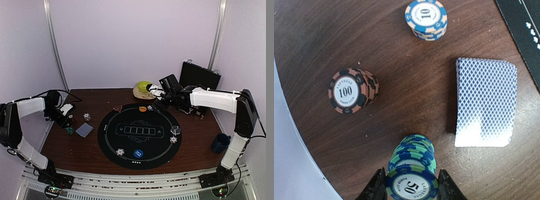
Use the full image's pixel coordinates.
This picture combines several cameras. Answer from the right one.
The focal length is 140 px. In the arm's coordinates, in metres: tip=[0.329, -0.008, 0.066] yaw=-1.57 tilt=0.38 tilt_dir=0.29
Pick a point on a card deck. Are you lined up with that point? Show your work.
Card deck: at (486, 101)
Where the gripper would land: (412, 176)
Offset right in the image ≈ 0.068 m
Offset up in the image ≈ 0.053 m
Image right, in the arm's axes = (cos(yaw), sin(yaw)) = (cos(-1.57), sin(-1.57)) = (0.001, -1.000)
Image up, in the arm's axes = (-sin(yaw), cos(yaw)) = (1.000, 0.001)
Move = offset right * image right + offset up * image up = 0.068 * (0.001, -1.000) + 0.053 * (1.000, 0.001) = (0.053, -0.068) m
New position = tip + move = (0.329, -0.008) + (0.053, -0.068) = (0.382, -0.076) m
Distance to move = sqrt(0.053^2 + (-0.068)^2) = 0.086 m
Lined up (within 0.02 m)? 0.086 >= 0.02, so no
